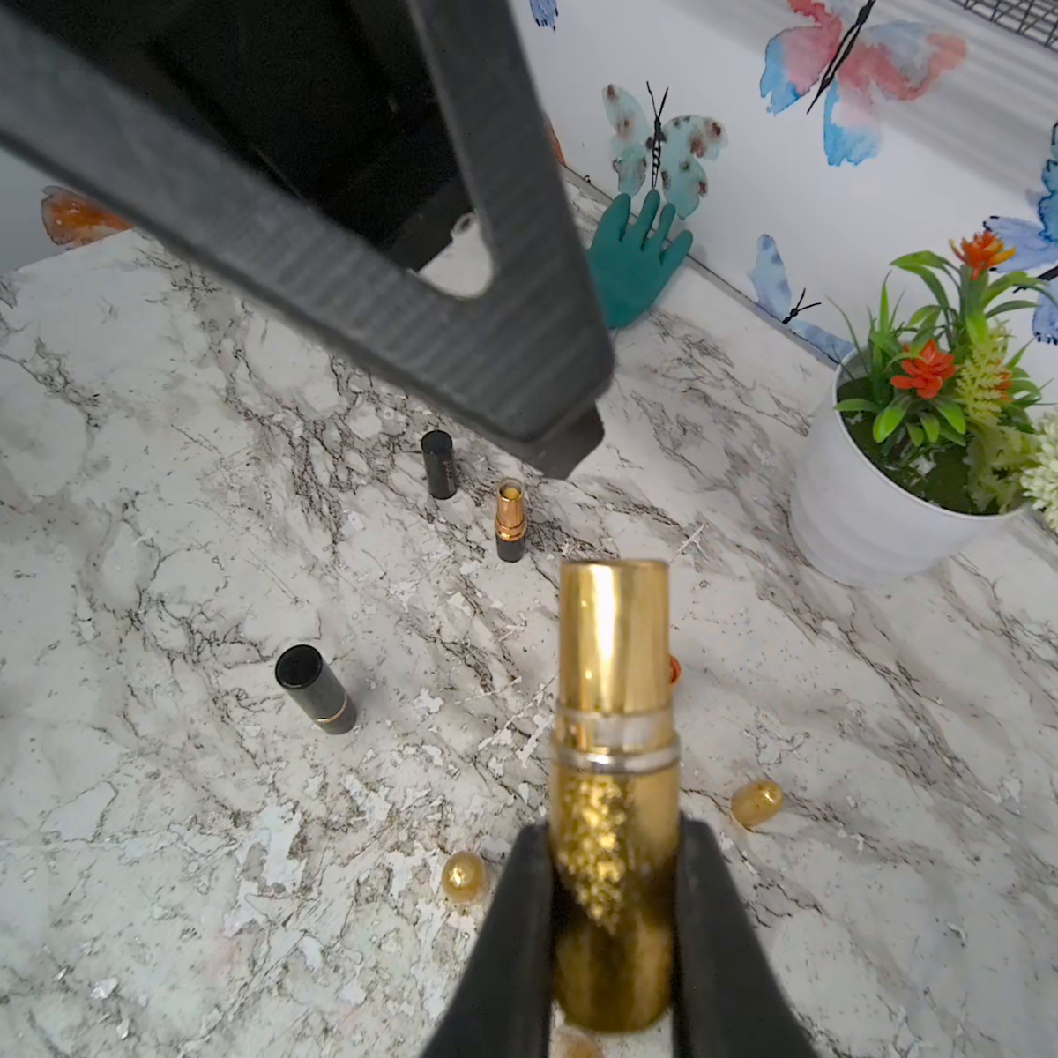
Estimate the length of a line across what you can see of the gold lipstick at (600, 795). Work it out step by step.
Actual span ≈ 1.8 cm
Edges: (550, 794), (678, 797)
Span in the image = sqrt((678 - 550)^2 + (797 - 794)^2) = 128 px
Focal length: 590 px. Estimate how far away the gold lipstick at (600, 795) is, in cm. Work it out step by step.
Depth = focal length * actual span / span in the image = 590 * 1.8 / 128 = 8.3 cm
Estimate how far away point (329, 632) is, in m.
0.349
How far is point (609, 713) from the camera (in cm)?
7.9
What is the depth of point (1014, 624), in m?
0.422
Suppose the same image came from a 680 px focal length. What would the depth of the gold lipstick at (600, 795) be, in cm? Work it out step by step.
Depth = focal length * actual span / span in the image = 680 * 1.8 / 128 = 9.6 cm
